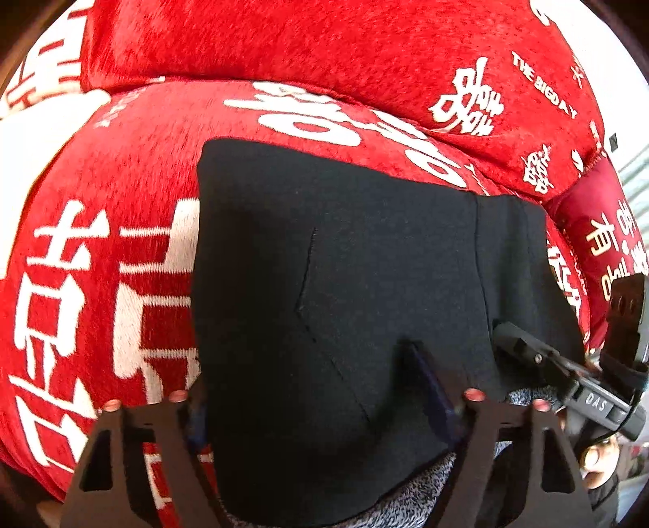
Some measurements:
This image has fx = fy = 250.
Prompt: Given the spot at pixel [403, 355] and the spot at pixel [207, 341], return the one farther from the camera. Use a full sentence.
Response: Between the spot at pixel [403, 355] and the spot at pixel [207, 341], the one lying at greater depth is the spot at pixel [403, 355].

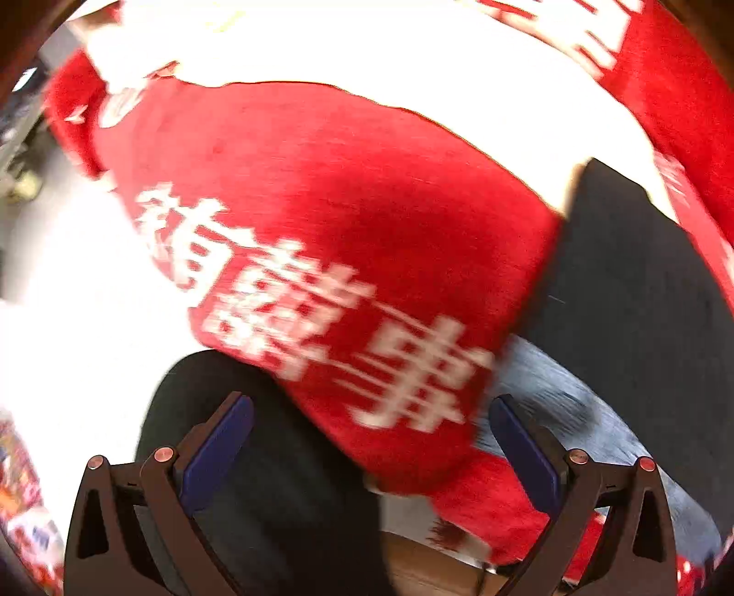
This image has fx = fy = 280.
Prompt: Given the spot at pixel [539, 149] and the spot at pixel [555, 326], return the one farther from the camera. Use a full sentence.
Response: Between the spot at pixel [539, 149] and the spot at pixel [555, 326], the one lying at greater depth is the spot at pixel [539, 149].

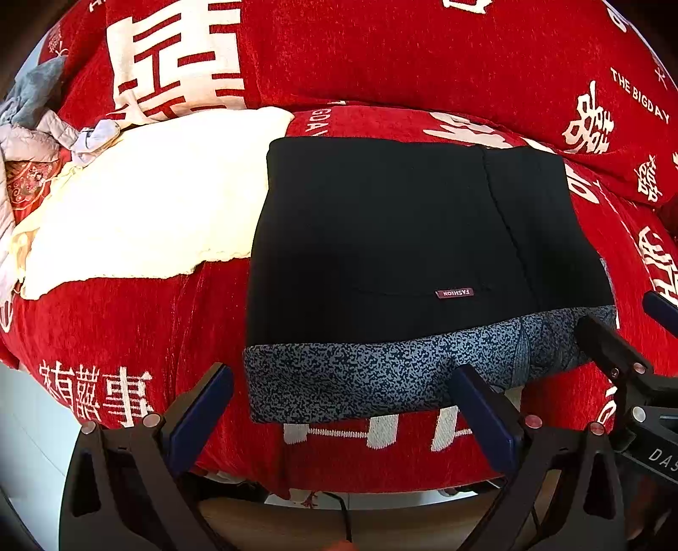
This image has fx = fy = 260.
Prompt: Given the spot at pixel [484, 305] and the spot at pixel [273, 151], return the one farther from the camera. Use a full sentence.
Response: Between the spot at pixel [484, 305] and the spot at pixel [273, 151], the one lying at greater depth is the spot at pixel [273, 151].

